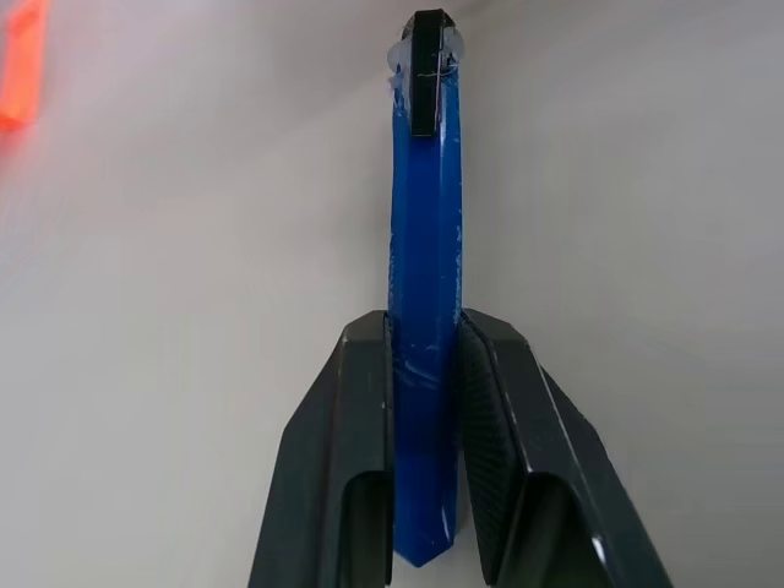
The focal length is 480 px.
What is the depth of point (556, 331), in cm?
8.2
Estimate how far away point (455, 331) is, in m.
0.091
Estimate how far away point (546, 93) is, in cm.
10.2
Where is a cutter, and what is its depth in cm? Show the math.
Position in the image: (425, 281)
Opposite edges: (388, 288), (461, 288)
Apparent span = 461 - 388 = 73 px
True span ≈ 1.4 cm
Distance from the camera = focal length * true span / apparent span = 480 * 1.4 / 73 = 9.2 cm
